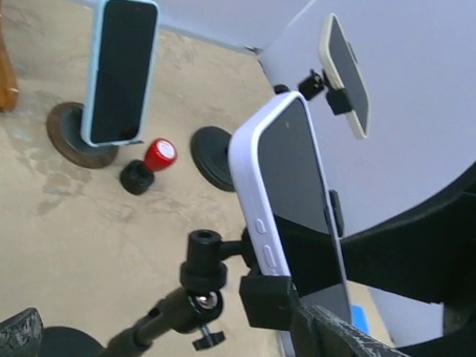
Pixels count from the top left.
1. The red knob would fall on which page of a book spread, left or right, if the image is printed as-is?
Left.
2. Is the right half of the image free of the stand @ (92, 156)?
Yes.
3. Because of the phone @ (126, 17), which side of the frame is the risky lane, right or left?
Left.
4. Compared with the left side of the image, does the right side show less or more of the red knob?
Less.
